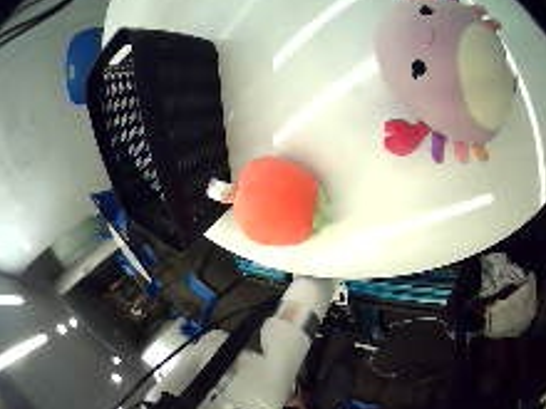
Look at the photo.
Estimate, in the real 3D scene, the distance from the surface at (276, 187) to the surface at (371, 179).
=> 11.8 centimetres
Estimate, in the real 3D scene, the distance from the surface at (395, 97) to the surface at (398, 221).
=> 14.9 centimetres
Estimate, in the real 3D scene, the distance from the surface at (147, 311) to the surface at (368, 117).
=> 733.0 centimetres
please estimate depth for the surface at (291, 229)
=> 21.2 centimetres
What's the z-distance of the surface at (147, 311) from the camera?
=> 488.1 centimetres
closer one? the surface at (395, 97) / the surface at (398, 221)
=> the surface at (395, 97)
Compare the depth of the surface at (368, 117) and the surface at (371, 179); which is closer to the camera?
=> the surface at (368, 117)
What's the camera's distance to the surface at (276, 187)?
=> 20.0 centimetres
